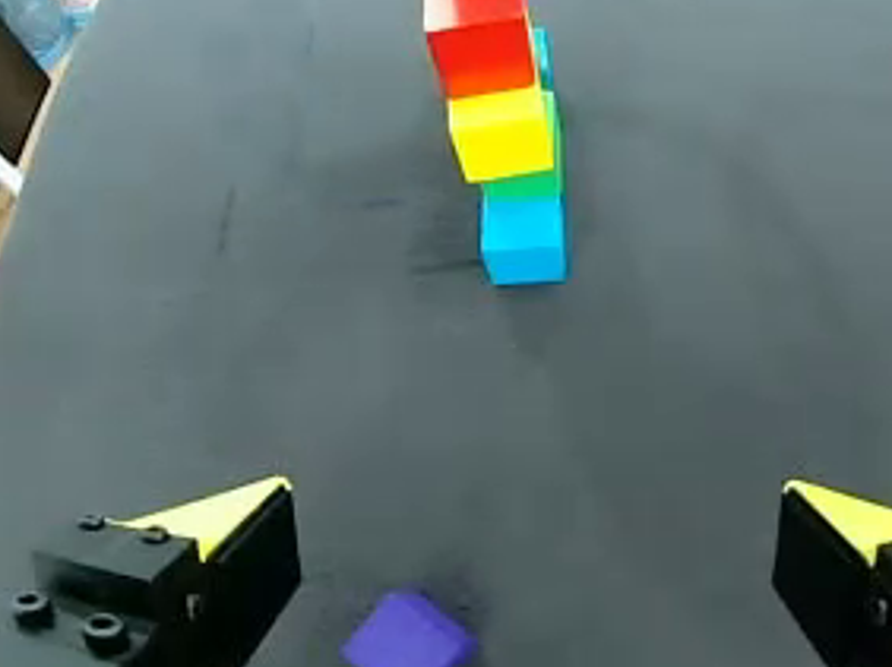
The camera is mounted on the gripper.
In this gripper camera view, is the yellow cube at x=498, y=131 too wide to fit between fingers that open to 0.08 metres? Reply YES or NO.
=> NO.
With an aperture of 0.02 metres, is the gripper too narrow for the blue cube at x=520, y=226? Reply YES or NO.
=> YES.
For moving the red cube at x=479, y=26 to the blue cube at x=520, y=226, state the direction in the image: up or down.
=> down
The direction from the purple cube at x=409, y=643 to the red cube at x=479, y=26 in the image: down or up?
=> up
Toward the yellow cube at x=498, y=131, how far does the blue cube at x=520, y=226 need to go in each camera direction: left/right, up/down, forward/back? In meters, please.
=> left by 0.006, then up by 0.029, then back by 0.045
